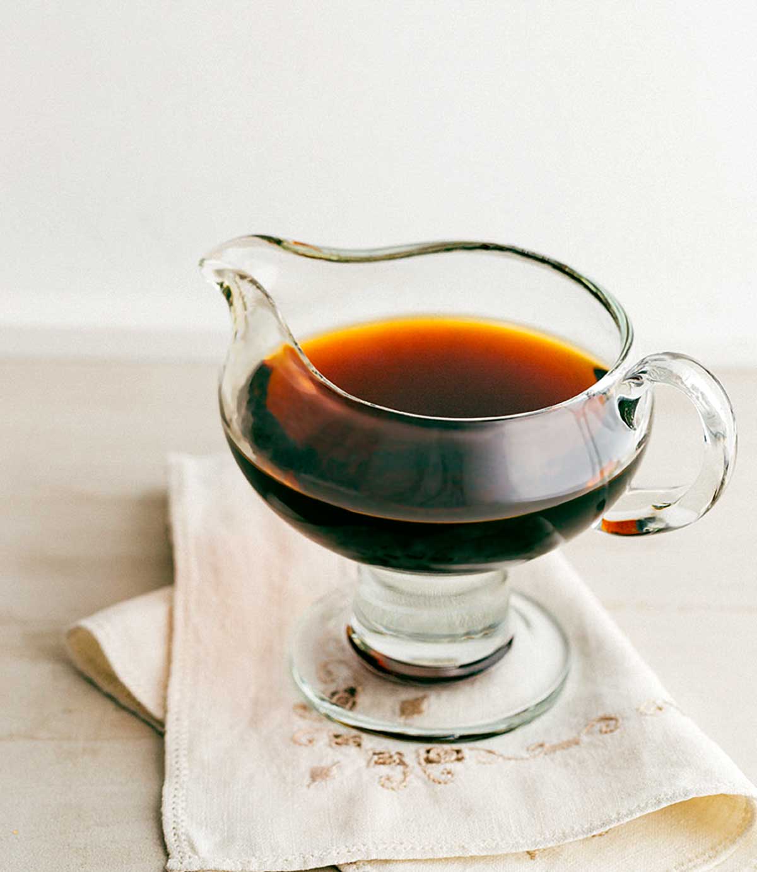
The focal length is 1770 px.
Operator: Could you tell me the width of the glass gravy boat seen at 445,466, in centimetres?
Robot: 16
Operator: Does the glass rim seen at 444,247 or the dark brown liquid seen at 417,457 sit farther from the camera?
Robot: glass rim
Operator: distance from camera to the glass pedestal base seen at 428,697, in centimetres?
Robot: 58
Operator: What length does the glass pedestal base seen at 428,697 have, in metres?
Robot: 0.09
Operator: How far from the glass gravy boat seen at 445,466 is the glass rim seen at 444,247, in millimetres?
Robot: 127
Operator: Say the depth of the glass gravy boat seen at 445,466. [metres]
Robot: 0.51
